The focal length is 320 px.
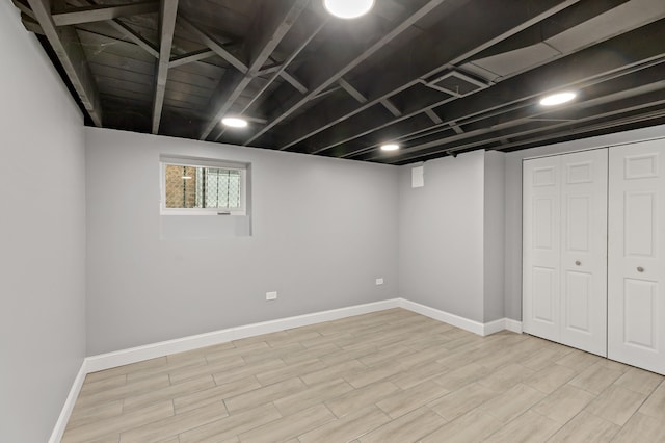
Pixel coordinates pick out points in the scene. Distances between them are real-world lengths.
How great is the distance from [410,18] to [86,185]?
305 cm

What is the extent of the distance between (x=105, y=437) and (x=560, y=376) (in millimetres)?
3581

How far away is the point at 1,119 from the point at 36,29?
548 mm

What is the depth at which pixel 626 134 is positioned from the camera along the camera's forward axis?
314cm

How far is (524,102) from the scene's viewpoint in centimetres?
226

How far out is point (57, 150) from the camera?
2033 mm

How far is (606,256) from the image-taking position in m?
3.23

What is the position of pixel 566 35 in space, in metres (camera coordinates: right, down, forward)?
(1.06, -0.84, 1.44)

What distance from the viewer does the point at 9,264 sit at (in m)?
1.37

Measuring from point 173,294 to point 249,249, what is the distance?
0.92 m

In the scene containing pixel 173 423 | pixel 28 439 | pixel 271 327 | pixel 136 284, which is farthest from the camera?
pixel 271 327

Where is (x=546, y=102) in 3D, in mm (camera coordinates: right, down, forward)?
(1518, -846, 2268)

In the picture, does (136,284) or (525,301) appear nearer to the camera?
(136,284)

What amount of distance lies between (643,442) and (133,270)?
4165 mm

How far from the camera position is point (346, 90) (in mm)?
2219

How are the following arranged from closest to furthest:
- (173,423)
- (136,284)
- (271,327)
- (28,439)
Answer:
1. (28,439)
2. (173,423)
3. (136,284)
4. (271,327)

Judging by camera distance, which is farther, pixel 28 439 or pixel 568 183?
pixel 568 183

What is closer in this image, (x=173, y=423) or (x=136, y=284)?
(x=173, y=423)

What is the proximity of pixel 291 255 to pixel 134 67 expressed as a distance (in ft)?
8.35

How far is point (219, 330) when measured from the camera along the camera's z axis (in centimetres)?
355

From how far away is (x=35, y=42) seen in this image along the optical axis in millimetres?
1621

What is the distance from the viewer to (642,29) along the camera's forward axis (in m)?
1.62

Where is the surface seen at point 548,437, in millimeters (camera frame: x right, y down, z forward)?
(1396, 1396, 2066)
